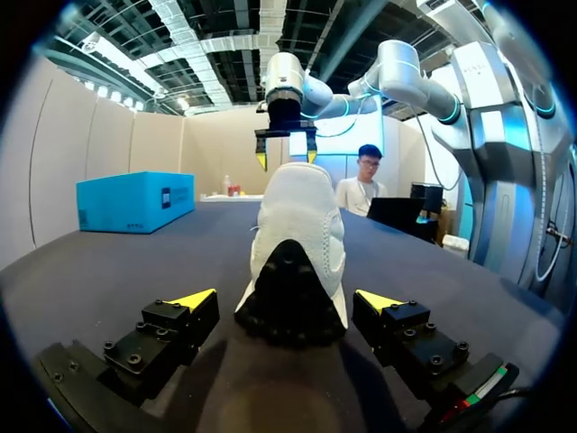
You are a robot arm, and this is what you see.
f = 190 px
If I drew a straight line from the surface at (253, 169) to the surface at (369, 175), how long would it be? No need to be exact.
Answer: 1.4 m
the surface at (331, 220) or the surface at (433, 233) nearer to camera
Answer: the surface at (331, 220)
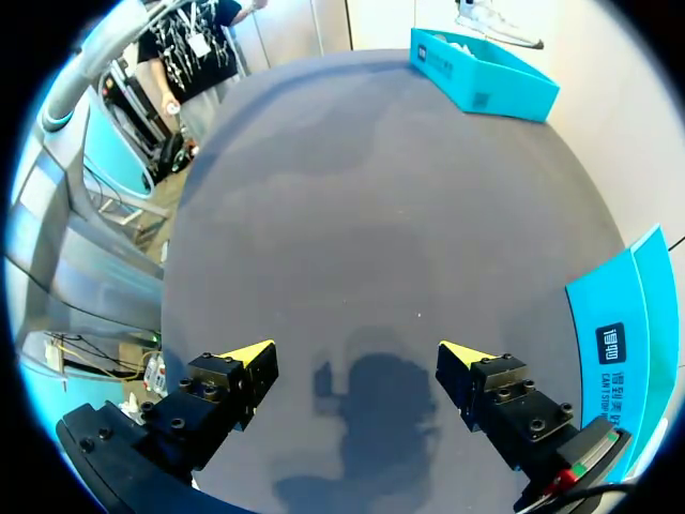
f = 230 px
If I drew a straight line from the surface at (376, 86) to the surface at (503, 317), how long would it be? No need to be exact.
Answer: 0.6 m
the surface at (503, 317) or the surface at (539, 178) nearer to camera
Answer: the surface at (503, 317)
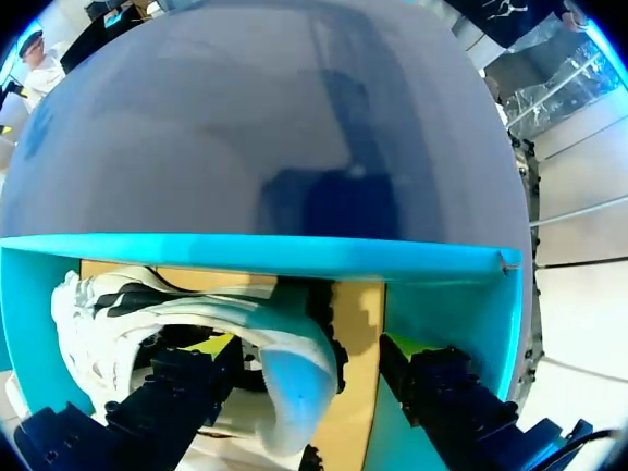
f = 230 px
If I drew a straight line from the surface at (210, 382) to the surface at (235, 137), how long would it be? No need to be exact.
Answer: 0.2 m
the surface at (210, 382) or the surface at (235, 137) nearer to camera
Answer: the surface at (210, 382)
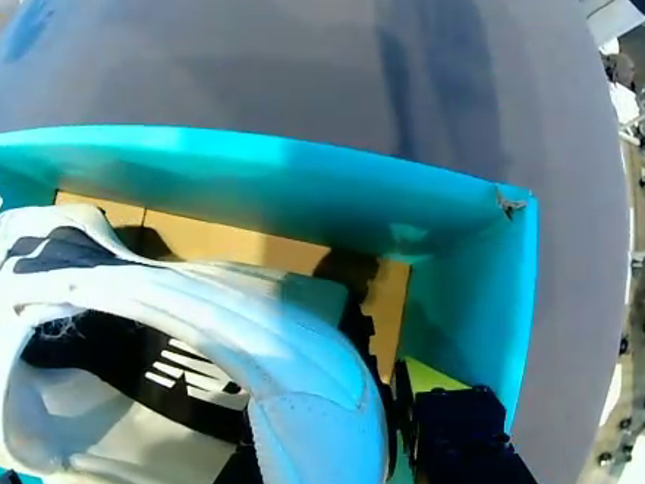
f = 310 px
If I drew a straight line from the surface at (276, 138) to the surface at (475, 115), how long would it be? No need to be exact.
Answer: 0.2 m
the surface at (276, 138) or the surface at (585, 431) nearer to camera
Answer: the surface at (276, 138)
